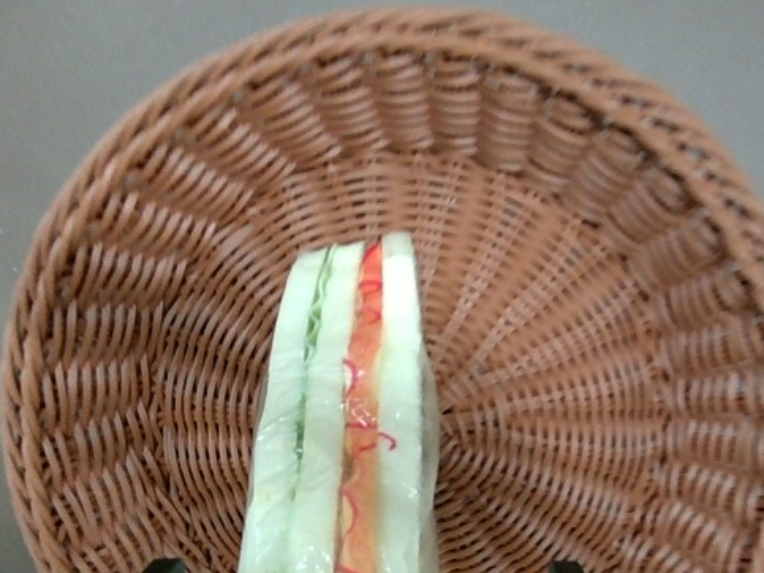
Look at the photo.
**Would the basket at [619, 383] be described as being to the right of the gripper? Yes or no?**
yes

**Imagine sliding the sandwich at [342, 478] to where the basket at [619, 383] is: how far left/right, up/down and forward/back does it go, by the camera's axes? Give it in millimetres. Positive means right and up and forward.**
(104, 25, 77)

